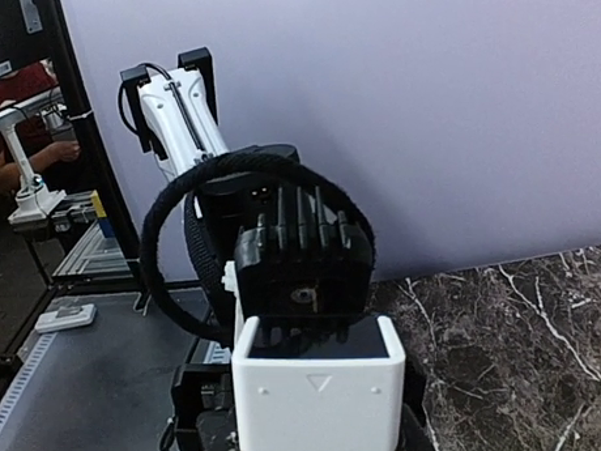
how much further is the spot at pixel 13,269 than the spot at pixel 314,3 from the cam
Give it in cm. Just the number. 197.7
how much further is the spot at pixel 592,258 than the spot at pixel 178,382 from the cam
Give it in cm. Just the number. 49.6
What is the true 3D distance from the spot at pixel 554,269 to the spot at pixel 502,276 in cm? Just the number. 9.5
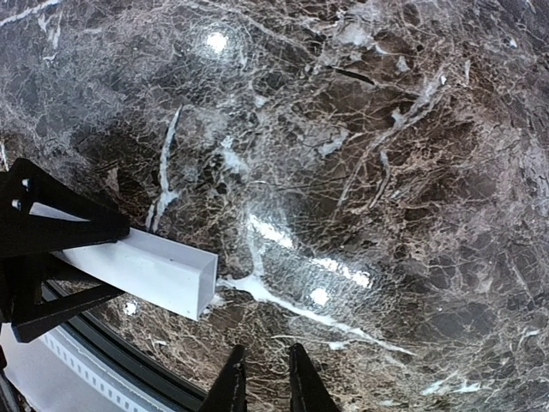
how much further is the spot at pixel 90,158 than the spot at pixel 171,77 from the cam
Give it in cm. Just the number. 2.7
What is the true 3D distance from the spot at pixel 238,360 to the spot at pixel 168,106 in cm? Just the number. 12.0
